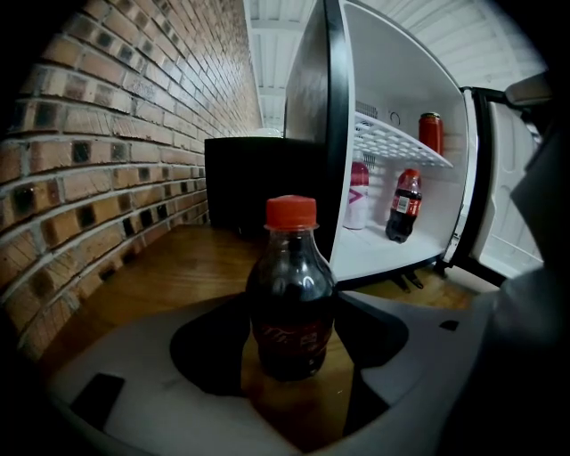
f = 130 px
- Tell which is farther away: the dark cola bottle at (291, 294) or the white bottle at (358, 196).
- the white bottle
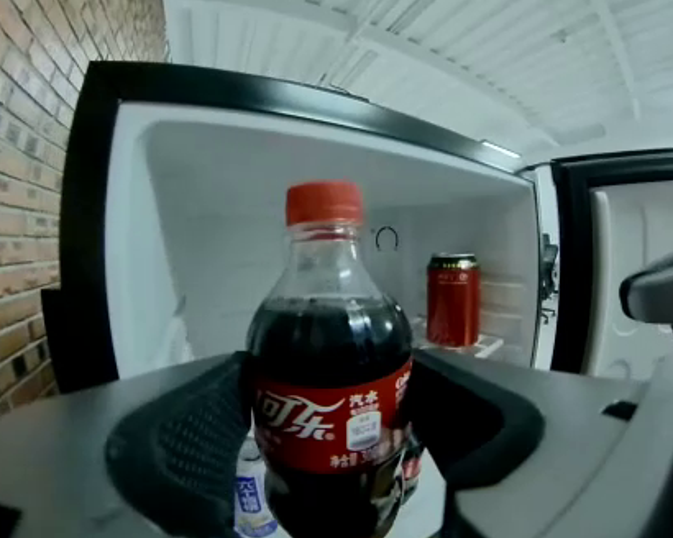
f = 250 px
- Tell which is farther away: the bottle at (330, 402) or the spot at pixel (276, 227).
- the spot at pixel (276, 227)
